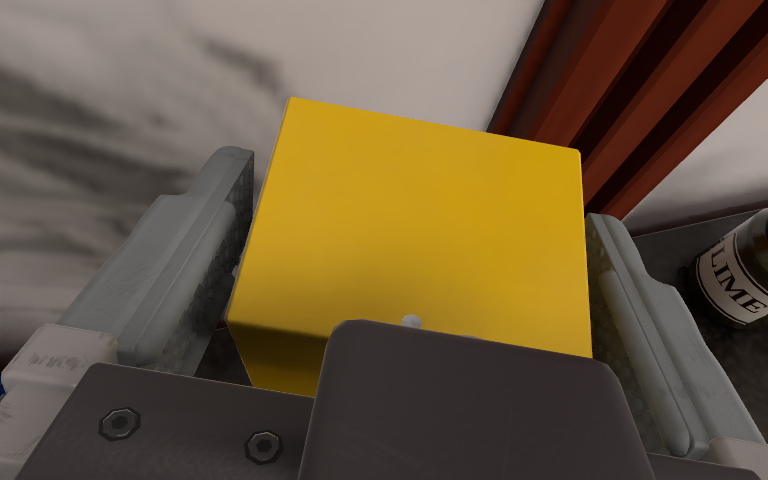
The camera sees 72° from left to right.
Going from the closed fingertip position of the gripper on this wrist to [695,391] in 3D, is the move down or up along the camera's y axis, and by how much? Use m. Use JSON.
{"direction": "down", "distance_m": 0.034}

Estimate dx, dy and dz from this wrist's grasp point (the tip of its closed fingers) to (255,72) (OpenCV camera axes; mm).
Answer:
(-59, -60, 50)

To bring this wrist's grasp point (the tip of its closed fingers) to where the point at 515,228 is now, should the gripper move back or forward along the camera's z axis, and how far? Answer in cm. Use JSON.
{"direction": "back", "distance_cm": 3.7}

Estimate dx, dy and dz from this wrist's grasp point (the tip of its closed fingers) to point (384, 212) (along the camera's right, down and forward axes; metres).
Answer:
(-0.009, -0.001, -0.039)

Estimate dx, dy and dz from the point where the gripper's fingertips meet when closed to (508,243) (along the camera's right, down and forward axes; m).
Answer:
(0.019, 0.006, -0.039)

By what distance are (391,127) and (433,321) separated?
5.0 centimetres

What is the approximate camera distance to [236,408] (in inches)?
2.75

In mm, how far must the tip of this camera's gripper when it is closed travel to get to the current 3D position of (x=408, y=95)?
107

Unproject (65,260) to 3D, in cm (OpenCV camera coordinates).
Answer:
(-17.2, 1.1, 28.7)

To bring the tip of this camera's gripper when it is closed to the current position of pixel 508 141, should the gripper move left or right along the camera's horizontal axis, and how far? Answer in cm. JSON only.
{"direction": "right", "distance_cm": 2.2}

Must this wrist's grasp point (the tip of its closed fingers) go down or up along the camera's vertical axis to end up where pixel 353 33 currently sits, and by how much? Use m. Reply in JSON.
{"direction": "up", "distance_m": 0.074}

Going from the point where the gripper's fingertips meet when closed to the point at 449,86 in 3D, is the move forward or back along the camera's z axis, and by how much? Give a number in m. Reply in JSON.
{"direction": "forward", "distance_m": 0.090}

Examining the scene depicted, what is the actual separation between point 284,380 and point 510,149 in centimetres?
8.3

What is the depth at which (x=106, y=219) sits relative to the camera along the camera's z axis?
0.870 ft

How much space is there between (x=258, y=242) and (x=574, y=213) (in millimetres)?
73

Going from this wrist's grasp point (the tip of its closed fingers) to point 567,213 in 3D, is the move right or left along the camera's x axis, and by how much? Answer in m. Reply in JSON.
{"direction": "right", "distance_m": 0.034}

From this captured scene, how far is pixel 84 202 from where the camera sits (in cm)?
24.9

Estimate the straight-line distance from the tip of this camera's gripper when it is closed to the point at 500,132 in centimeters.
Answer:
14.8

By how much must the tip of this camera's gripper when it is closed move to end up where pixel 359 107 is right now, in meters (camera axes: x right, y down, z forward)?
(-0.020, -0.055, 0.086)

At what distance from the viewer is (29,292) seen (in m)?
0.31
